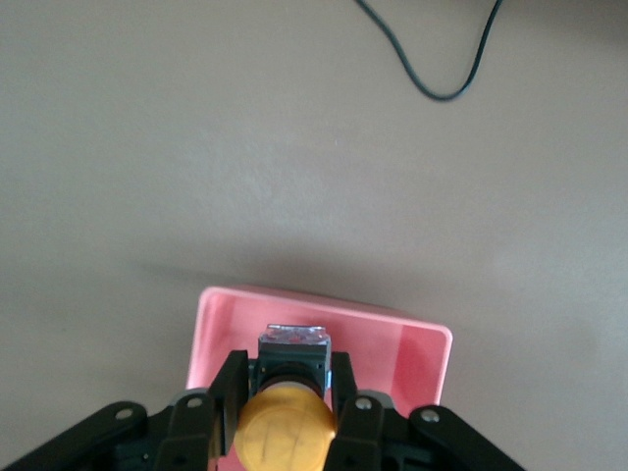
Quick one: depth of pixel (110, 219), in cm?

Depth: 28.1 cm.

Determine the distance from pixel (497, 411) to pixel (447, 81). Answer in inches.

About 10.2 in apart.

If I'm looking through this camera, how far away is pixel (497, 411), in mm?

296 mm or so.

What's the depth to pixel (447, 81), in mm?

Pixel (447, 81) sits about 290 mm away.

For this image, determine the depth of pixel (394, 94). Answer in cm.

Looks like 28.9 cm.

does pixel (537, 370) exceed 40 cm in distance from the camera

no

